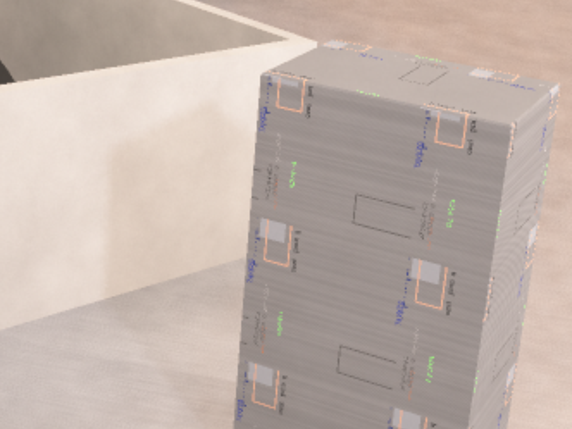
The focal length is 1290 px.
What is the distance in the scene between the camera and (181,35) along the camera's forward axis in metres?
0.779

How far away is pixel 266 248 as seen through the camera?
1.632 ft

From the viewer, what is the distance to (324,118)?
0.469 metres

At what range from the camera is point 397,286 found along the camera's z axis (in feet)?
1.566

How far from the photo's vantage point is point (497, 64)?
116.6 centimetres

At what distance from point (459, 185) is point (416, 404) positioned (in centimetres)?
8.9

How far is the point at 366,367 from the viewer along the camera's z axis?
0.494m

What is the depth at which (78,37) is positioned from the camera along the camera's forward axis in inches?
33.91

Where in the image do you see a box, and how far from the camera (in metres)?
(388, 274), 0.477 metres

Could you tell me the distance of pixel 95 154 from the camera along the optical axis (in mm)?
628

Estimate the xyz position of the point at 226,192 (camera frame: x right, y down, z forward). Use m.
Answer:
(-0.032, -0.012, 0.699)

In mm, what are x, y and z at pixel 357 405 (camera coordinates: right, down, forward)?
(27, 73, 501)
